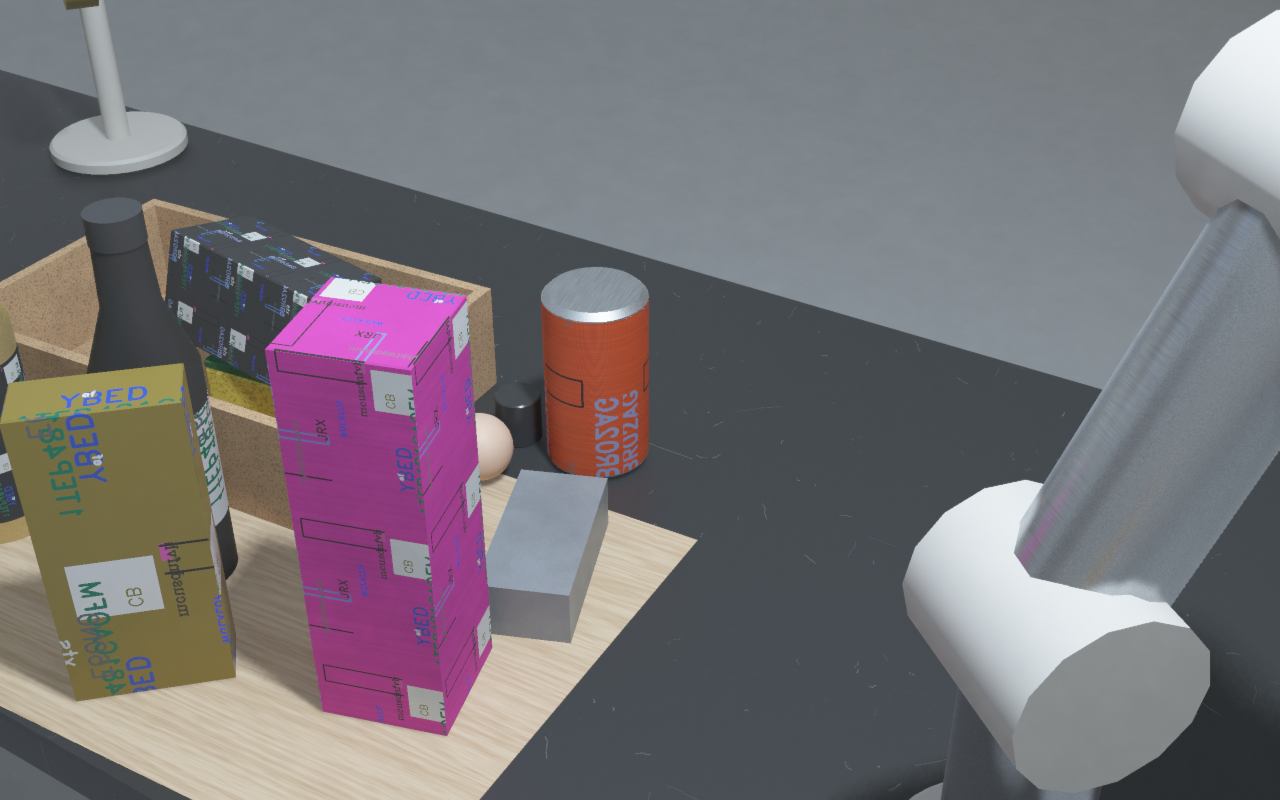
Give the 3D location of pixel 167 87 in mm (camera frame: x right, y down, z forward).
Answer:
(-988, -654, 3194)

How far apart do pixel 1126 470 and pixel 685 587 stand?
379 millimetres

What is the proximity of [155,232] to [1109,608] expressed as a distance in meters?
0.825

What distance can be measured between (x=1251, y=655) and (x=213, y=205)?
0.900m

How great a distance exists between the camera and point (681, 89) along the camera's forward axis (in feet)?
10.423

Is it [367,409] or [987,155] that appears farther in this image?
[987,155]

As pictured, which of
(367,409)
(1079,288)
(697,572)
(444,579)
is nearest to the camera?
(367,409)

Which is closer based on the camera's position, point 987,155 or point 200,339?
point 200,339

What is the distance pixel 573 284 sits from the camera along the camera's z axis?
93.6cm

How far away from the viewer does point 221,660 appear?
0.812m

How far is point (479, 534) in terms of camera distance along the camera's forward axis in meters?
0.789

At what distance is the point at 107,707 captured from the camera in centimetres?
80.2

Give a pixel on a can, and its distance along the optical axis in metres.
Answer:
(596, 371), 0.924 metres

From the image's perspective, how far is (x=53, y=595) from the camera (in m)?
0.766

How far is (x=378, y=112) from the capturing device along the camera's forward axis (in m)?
3.077

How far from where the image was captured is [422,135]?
297.9 cm

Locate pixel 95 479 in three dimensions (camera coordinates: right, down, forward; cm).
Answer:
(-26.2, 3.8, 73.6)

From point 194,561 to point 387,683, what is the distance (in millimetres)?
116
